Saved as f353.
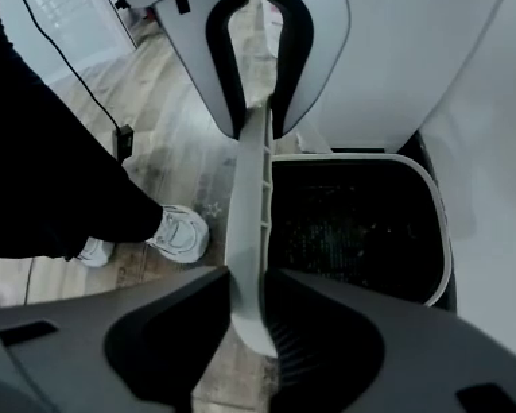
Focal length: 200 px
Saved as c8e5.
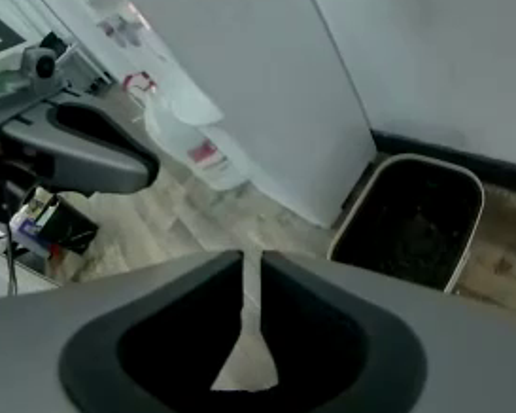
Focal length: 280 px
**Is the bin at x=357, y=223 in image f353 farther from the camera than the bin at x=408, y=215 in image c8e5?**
No

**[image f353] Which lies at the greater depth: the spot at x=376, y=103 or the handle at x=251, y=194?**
The spot at x=376, y=103

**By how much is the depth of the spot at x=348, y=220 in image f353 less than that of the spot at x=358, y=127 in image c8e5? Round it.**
38 centimeters

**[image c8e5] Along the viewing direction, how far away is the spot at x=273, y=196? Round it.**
Around 83 centimeters

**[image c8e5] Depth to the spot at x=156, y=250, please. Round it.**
Around 113 centimeters

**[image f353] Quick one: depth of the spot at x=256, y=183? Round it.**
Around 12 centimeters

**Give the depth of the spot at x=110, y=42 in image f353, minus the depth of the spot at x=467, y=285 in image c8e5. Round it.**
26 centimeters

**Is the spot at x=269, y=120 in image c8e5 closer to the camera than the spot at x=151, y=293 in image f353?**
No

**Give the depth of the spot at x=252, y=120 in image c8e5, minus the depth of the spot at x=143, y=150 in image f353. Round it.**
-11 centimeters

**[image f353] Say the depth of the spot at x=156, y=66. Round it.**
Around 75 centimeters

